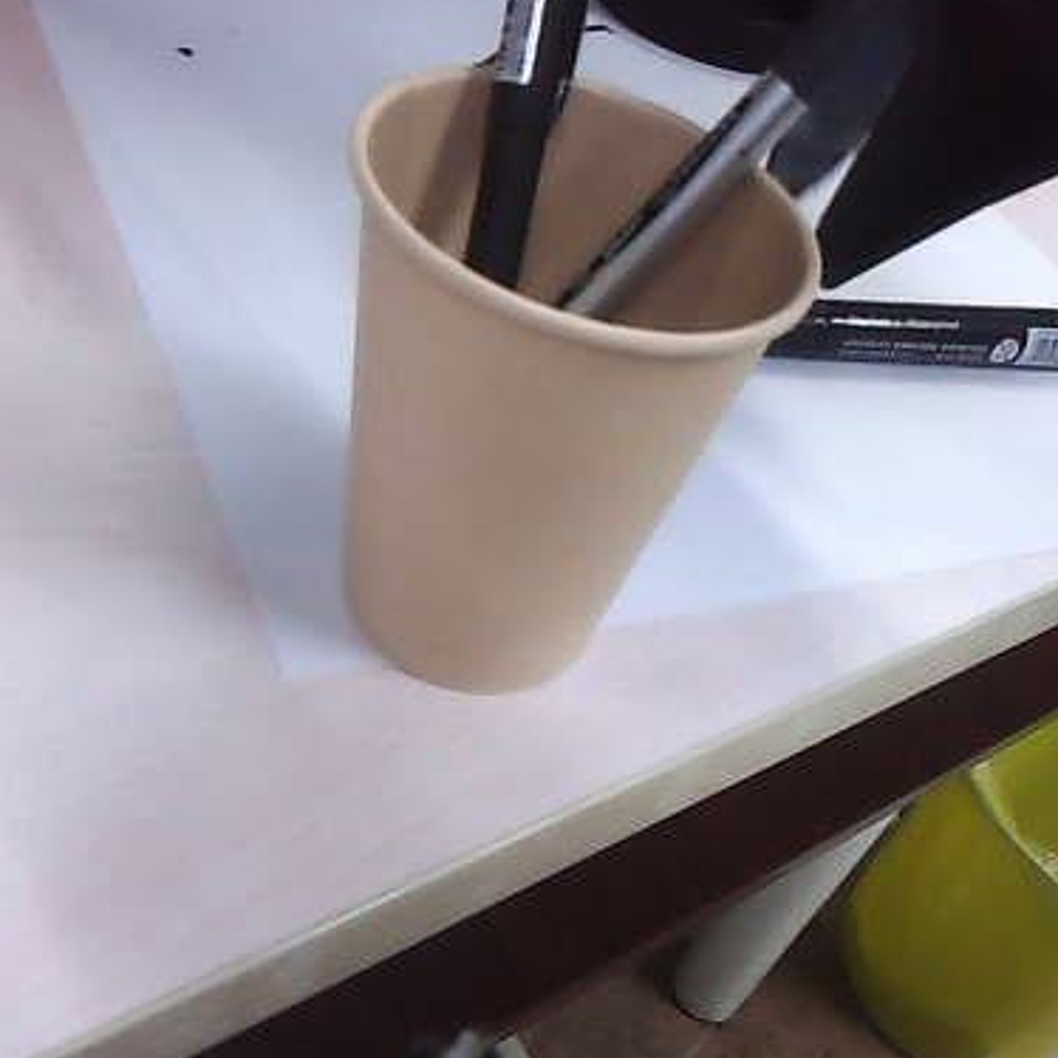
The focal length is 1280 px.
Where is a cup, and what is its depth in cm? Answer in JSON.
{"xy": [527, 434], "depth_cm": 19.8}
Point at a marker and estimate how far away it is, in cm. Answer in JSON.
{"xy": [841, 329], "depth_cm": 35.3}
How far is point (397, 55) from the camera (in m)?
0.42
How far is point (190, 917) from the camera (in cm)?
19.7
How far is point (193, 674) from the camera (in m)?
0.23
